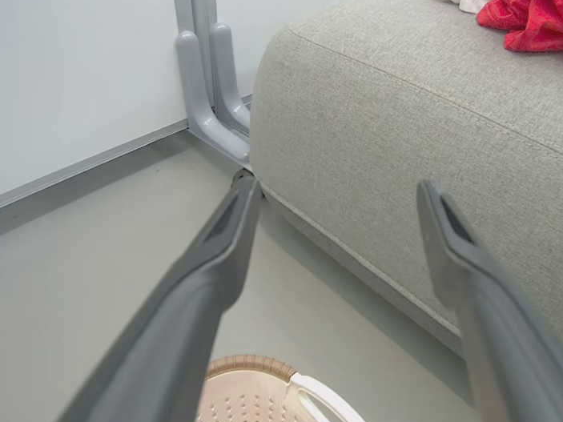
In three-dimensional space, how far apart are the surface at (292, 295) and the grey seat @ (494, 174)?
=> about 332 millimetres
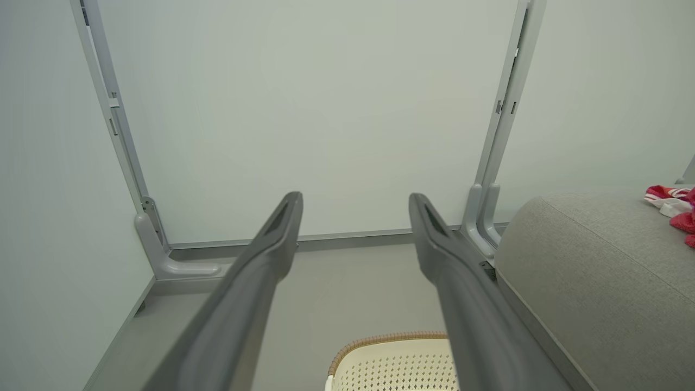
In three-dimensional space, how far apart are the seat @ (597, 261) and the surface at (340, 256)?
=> about 626 millimetres
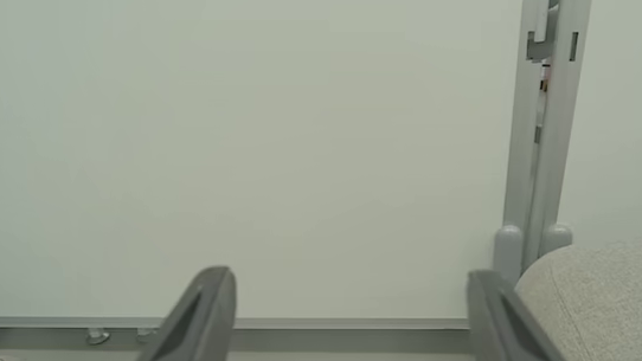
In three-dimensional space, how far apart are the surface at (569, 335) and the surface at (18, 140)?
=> about 756 millimetres
